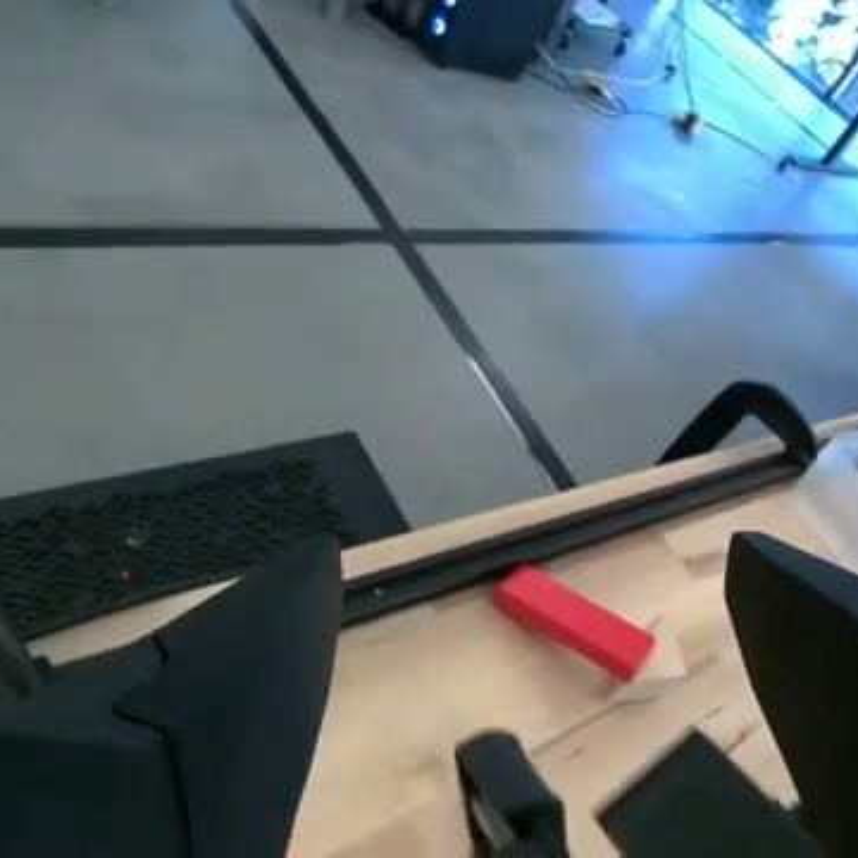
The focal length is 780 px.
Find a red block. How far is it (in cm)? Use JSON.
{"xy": [537, 599], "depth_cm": 44.9}
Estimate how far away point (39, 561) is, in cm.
64.8
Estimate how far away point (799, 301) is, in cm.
315.4
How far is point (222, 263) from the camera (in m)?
1.913
